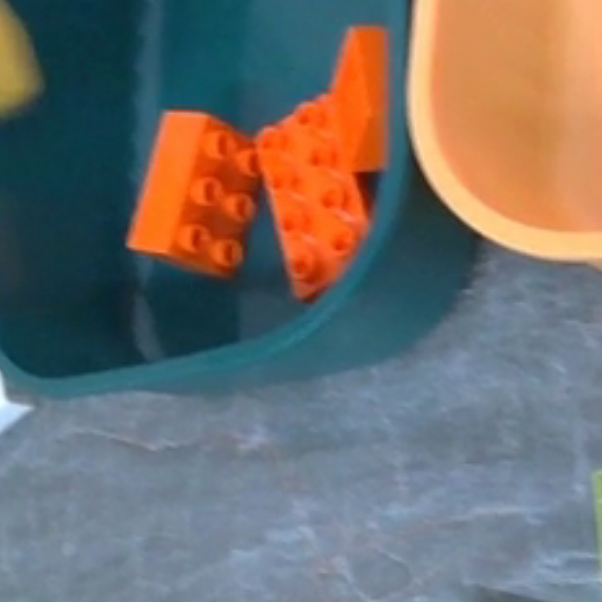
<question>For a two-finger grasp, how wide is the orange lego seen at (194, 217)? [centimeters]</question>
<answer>4 cm.</answer>
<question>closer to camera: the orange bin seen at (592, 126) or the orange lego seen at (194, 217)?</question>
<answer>The orange bin.</answer>
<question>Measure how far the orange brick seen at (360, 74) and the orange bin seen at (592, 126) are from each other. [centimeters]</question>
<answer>7 cm.</answer>
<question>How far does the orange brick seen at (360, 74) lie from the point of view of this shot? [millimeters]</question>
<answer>307 mm.</answer>
